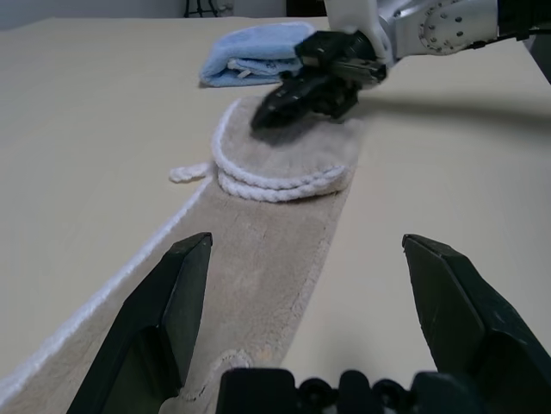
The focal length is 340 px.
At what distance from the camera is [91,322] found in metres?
0.20

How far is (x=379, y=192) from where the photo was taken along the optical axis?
27.9 centimetres

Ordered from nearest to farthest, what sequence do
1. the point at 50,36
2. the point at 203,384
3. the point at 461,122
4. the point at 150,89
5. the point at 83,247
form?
1. the point at 203,384
2. the point at 83,247
3. the point at 461,122
4. the point at 150,89
5. the point at 50,36

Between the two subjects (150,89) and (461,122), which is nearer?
(461,122)

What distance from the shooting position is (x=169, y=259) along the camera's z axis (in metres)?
0.10

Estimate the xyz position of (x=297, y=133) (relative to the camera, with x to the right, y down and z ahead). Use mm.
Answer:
(21, -75, 326)

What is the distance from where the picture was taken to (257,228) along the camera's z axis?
0.815ft

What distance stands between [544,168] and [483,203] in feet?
0.26

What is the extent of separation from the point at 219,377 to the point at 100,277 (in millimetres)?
117

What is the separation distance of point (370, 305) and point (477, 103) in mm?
314

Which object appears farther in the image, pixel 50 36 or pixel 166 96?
pixel 50 36

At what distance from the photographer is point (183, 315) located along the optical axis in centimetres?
9.1

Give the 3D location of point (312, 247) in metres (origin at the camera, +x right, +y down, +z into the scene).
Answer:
(0.026, 0.025, 0.235)

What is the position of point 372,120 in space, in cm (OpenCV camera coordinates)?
(10.7, -10.1, 37.3)

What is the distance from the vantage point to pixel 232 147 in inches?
11.79

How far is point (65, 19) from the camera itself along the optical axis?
96.7 centimetres

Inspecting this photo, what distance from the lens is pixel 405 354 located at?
0.18m

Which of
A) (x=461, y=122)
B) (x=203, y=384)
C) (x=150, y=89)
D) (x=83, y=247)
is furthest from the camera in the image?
(x=150, y=89)

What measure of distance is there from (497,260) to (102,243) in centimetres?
27.7

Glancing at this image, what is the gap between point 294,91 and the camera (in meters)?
0.31

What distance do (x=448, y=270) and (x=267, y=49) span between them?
0.43 meters

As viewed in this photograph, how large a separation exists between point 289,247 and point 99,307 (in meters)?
0.13

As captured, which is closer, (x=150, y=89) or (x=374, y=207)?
(x=374, y=207)
